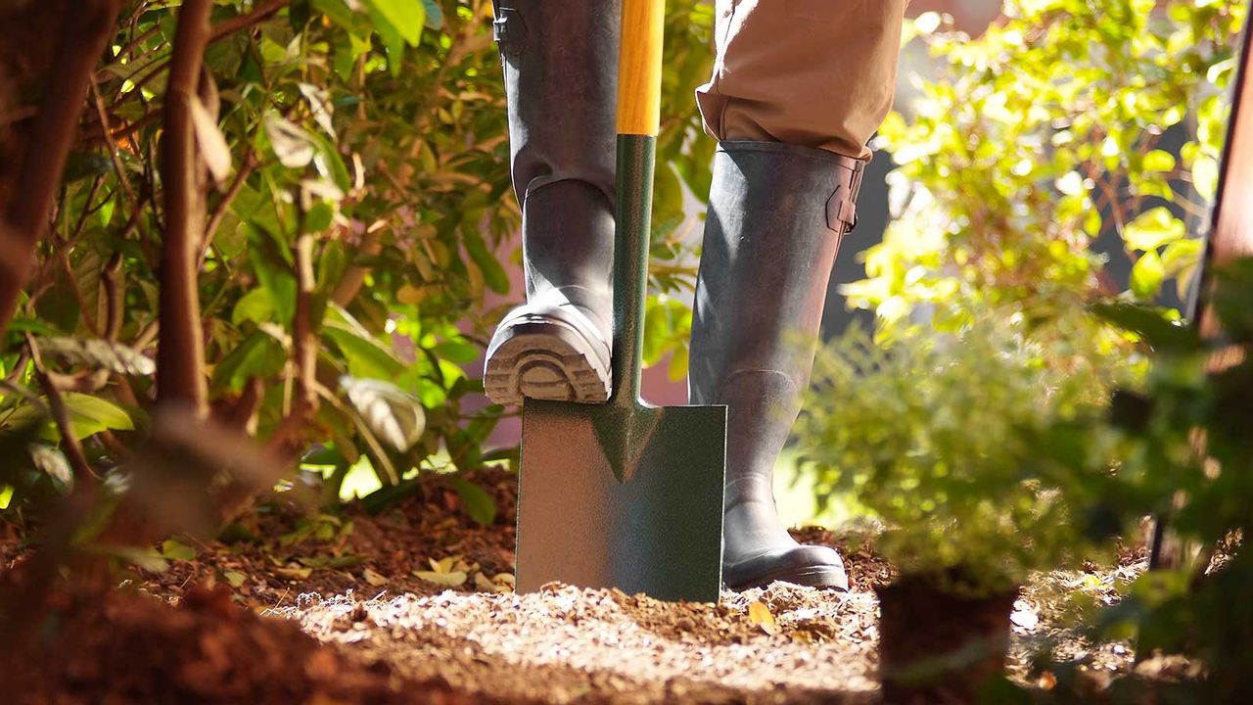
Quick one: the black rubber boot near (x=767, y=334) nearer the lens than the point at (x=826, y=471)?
nope
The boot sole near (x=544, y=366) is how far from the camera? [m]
Depth: 1.61 m.
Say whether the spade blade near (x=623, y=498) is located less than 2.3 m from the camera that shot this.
yep
